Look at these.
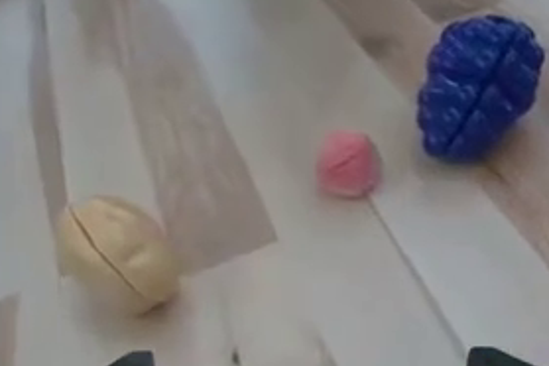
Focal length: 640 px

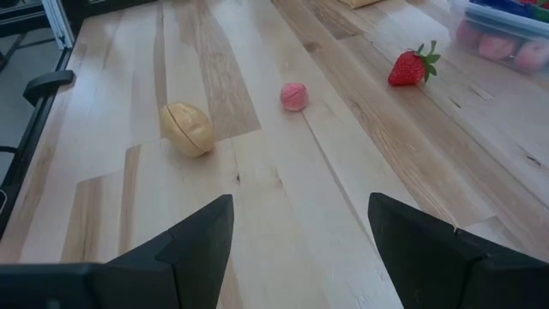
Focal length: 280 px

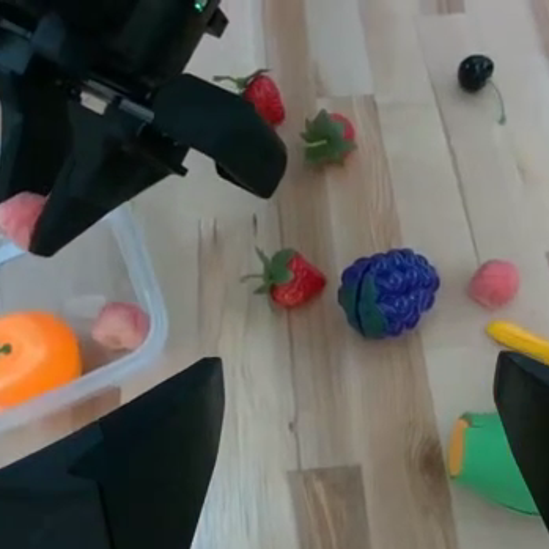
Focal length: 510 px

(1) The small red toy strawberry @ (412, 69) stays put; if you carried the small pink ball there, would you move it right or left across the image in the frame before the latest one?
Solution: right
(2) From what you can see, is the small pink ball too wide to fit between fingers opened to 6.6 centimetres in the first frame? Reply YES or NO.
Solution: NO
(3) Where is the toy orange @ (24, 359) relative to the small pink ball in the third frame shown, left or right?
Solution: left
